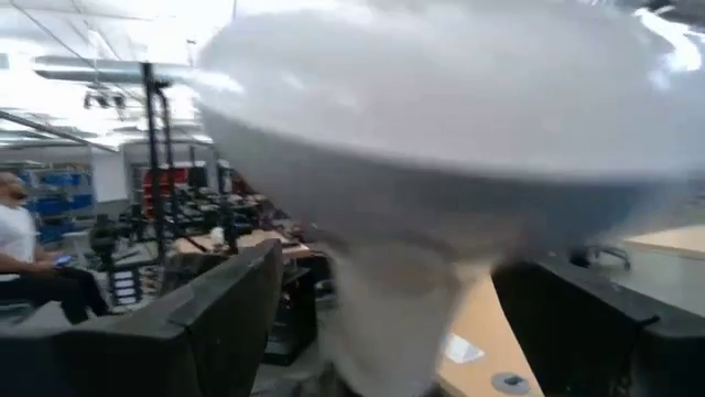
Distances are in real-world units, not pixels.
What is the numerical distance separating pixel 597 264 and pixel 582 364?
13.111 ft

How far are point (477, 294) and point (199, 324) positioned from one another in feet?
4.051

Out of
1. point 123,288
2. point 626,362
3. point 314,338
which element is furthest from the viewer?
point 314,338

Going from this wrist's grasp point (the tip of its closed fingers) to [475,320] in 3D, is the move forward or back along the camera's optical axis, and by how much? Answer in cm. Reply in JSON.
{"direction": "forward", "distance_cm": 87.7}

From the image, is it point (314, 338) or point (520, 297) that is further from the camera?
point (314, 338)

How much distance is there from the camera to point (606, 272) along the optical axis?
3.061 m

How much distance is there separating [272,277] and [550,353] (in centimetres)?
7.1

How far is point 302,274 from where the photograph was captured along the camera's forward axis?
97.14 inches

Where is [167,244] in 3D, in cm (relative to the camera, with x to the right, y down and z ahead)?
(-103.5, 26.8, 199.0)

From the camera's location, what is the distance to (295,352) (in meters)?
2.266

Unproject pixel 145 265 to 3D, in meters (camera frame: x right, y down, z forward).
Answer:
(-1.057, 0.352, 1.811)

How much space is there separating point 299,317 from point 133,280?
1.019 meters

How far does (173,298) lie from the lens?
0.219 ft

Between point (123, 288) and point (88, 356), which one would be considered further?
point (123, 288)

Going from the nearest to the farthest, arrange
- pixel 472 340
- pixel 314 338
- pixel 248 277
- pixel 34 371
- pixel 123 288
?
pixel 34 371 < pixel 248 277 < pixel 472 340 < pixel 123 288 < pixel 314 338

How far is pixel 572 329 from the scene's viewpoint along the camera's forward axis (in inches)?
2.83

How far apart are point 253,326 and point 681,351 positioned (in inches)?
3.15

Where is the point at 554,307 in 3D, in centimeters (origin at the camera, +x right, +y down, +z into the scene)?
(4.5, 2.4, 7.7)

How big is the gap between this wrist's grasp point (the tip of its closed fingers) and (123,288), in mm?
2071

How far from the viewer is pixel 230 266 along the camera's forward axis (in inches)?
3.20

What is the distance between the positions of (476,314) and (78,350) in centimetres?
111.4

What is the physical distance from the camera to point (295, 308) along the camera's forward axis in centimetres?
232.1

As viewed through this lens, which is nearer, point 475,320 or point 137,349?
point 137,349

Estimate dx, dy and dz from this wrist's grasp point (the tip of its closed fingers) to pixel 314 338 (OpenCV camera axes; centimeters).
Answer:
(-27.3, 99.1, 242.0)

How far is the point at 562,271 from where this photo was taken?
0.079m

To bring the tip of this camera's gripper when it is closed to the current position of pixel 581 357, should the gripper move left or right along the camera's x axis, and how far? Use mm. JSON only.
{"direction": "right", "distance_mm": 35}

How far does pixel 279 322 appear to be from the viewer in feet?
7.491
